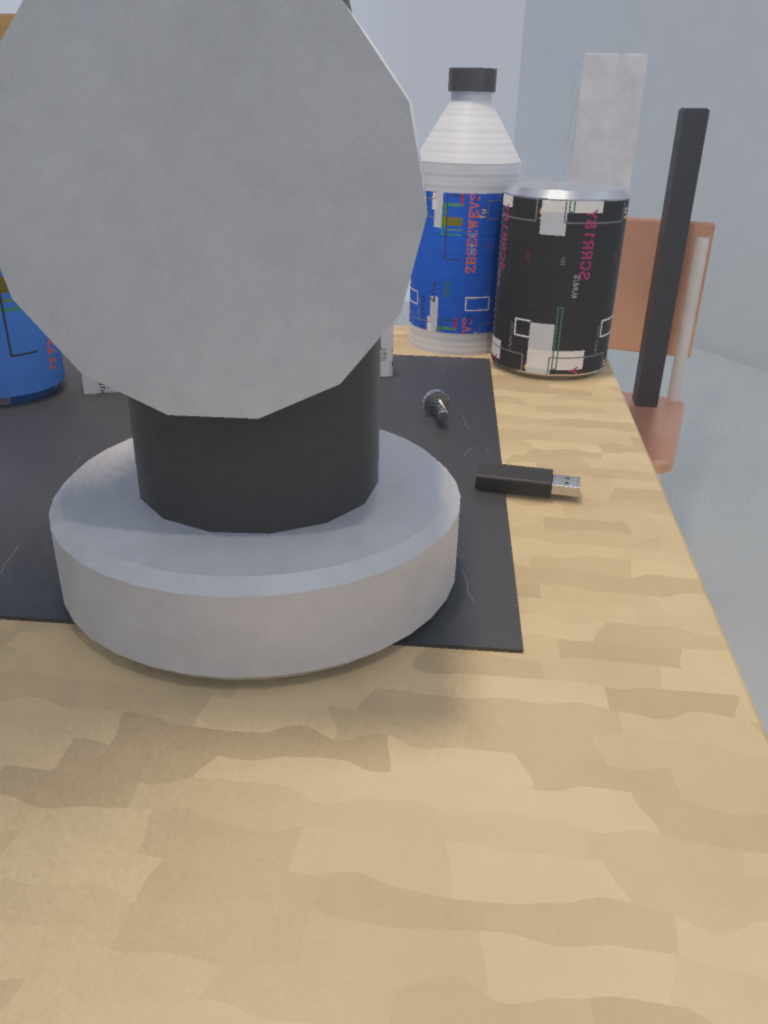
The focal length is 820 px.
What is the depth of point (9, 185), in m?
0.187
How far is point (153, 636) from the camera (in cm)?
23.1
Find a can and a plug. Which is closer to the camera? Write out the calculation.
Can: pixel (557, 277), depth: about 47.7 cm
Plug: pixel (525, 481), depth: about 35.0 cm
Depths: 35.0 < 47.7
Closer: plug
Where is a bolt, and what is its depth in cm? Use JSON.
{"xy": [437, 404], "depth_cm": 43.0}
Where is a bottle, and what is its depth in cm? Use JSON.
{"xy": [462, 220], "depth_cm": 51.5}
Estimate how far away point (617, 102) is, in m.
2.062
